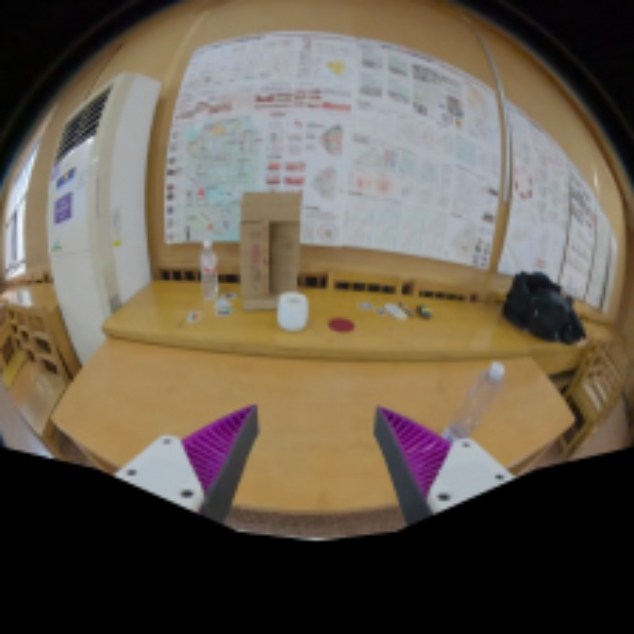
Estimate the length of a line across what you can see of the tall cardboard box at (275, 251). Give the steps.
Actual size ≈ 21.2 cm
Endpoints: (241, 251), (298, 251)
Apparent size = 298 - 241 = 57 px
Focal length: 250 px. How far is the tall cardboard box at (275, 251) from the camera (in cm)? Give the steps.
Depth = focal length · actual size / apparent size = 250 · 21.2 / 57 = 93.0 cm
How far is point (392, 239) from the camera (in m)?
1.045
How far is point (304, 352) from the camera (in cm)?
72.2
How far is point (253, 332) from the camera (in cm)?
75.4
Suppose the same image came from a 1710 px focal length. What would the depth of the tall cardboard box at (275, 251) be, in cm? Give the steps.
Depth = focal length · actual size / apparent size = 1710 · 21.2 / 57 = 636.0 cm
